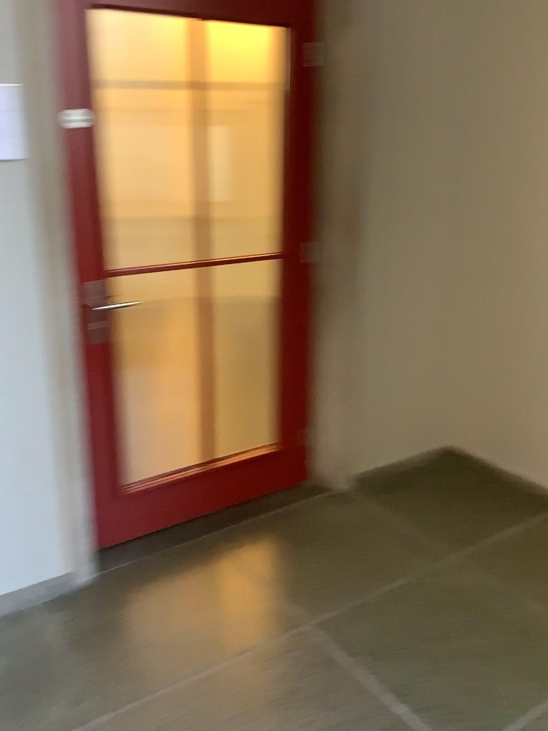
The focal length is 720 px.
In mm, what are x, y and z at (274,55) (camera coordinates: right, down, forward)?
(4, -1214, 2776)

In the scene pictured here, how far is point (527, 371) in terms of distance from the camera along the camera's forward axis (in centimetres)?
312

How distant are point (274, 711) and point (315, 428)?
1.35 m

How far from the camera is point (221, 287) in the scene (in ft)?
9.60

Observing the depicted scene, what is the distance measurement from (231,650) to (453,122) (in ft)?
7.79

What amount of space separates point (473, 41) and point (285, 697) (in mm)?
2664

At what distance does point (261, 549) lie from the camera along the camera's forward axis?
9.42ft

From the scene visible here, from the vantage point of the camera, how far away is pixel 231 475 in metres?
3.19

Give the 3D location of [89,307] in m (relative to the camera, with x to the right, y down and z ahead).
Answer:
(-0.67, -0.21, 2.61)

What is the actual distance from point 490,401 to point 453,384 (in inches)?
8.8

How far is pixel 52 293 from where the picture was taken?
2489mm

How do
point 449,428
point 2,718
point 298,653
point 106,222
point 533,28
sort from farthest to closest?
point 449,428 > point 533,28 > point 106,222 > point 298,653 > point 2,718

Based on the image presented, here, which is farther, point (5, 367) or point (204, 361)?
point (204, 361)

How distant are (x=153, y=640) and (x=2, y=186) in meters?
1.51

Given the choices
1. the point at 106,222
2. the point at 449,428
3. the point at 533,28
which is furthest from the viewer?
the point at 449,428

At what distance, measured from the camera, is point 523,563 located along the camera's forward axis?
2780 millimetres

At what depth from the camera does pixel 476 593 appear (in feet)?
8.56

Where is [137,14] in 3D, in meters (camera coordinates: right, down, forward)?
(-0.47, -1.20, 2.43)

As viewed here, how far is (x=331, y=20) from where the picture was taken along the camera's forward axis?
273 cm

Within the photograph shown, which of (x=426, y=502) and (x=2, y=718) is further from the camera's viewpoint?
(x=426, y=502)

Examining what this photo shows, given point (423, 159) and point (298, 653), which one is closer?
point (298, 653)

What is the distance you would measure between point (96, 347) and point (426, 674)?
1.58m

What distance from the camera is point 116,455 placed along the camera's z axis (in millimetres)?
2835
